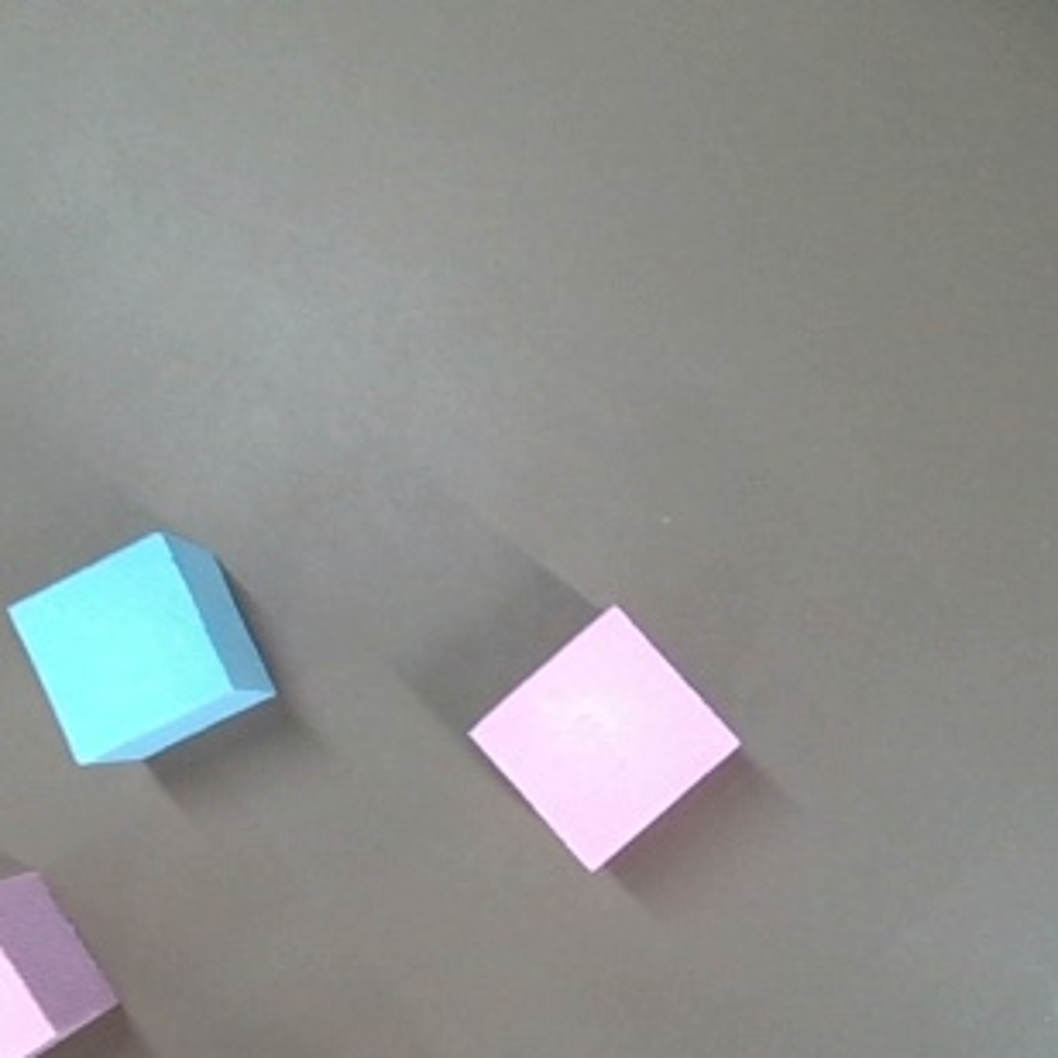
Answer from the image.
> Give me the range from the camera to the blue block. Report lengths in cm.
Approximately 44.3 cm
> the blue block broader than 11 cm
No
